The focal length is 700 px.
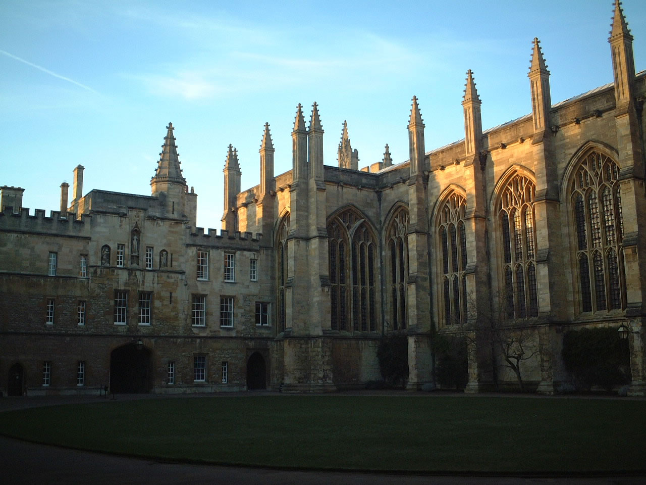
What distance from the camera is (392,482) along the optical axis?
10469 millimetres

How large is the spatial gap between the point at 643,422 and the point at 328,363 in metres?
25.1

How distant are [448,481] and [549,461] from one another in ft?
7.10

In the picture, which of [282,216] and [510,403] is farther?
[282,216]

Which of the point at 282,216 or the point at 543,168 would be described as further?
the point at 282,216

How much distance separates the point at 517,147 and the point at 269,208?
1763 centimetres

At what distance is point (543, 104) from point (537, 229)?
6.43m

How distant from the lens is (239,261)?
4588 centimetres

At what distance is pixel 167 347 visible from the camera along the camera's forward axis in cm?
4197

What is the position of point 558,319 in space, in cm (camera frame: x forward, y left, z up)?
(3331, -1120, -365)

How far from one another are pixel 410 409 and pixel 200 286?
924 inches

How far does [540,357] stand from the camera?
33594 mm

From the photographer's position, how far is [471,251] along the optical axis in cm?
3819

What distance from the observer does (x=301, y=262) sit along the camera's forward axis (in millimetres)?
42250

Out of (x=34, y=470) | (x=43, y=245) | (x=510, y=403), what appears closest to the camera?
(x=34, y=470)

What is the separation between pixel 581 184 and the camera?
34.1 meters

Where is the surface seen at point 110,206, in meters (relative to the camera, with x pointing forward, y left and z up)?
(42.06, 12.72, 2.13)

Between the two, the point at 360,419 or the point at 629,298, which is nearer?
the point at 360,419

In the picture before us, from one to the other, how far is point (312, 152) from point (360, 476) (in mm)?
33423

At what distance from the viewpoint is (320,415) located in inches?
851

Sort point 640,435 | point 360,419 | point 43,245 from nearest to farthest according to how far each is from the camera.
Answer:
point 640,435
point 360,419
point 43,245

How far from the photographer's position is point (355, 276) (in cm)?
4519

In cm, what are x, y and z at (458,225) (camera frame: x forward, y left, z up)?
(4072, -786, 98)
